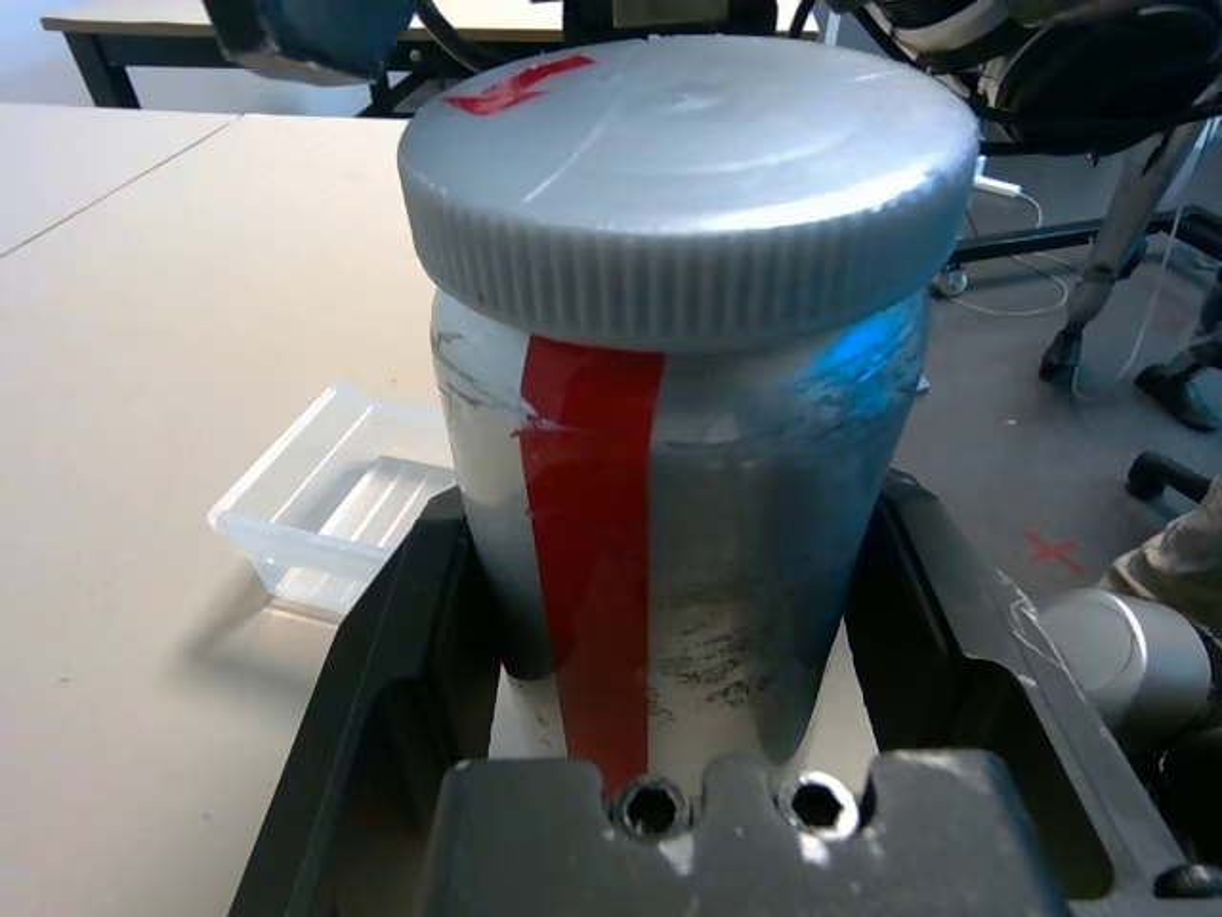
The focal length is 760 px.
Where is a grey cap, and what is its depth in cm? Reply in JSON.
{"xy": [690, 191], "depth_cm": 6.7}
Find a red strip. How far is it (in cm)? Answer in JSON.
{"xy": [592, 396], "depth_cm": 7.5}
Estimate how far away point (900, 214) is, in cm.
6.6
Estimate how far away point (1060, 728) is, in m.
0.07
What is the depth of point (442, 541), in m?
0.11
